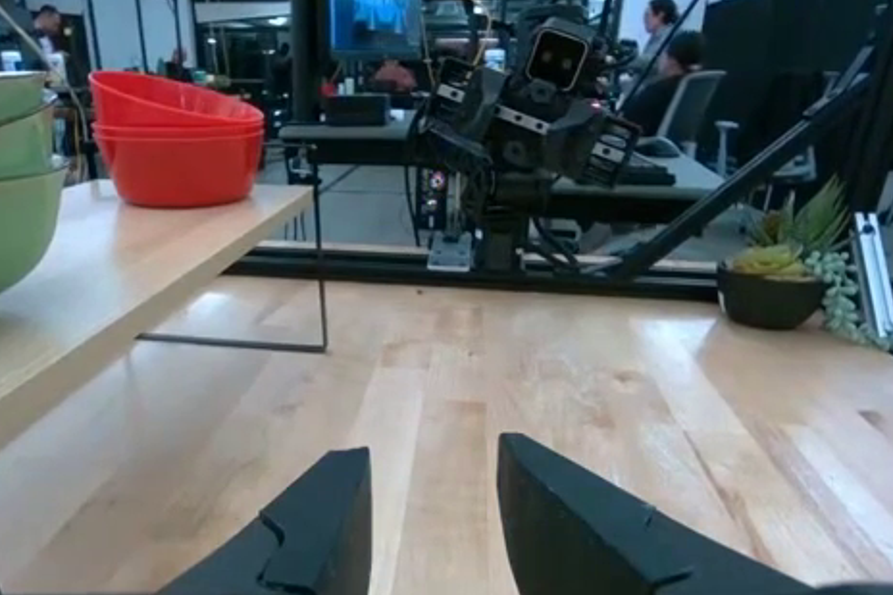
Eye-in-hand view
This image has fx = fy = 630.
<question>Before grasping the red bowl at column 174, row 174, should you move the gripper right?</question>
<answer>no</answer>
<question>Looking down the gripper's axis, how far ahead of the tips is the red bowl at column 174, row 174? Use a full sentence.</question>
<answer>Projected onto the approach axis, the distance from the fingertips to the red bowl at column 174, row 174 comes to 12.7 inches.</answer>
